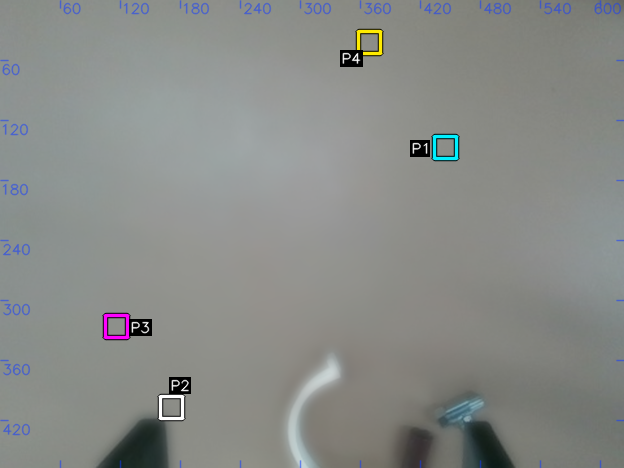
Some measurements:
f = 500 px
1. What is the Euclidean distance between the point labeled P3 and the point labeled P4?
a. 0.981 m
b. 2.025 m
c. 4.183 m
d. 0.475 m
d.
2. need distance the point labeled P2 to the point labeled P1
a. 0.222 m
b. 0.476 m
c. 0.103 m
b.
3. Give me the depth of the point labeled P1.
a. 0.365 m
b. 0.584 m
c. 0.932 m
b.
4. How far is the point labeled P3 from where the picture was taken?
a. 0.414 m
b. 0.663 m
b.
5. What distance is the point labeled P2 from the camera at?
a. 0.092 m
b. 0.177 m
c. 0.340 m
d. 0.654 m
d.
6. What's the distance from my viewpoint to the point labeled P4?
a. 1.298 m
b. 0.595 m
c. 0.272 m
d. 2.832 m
b.
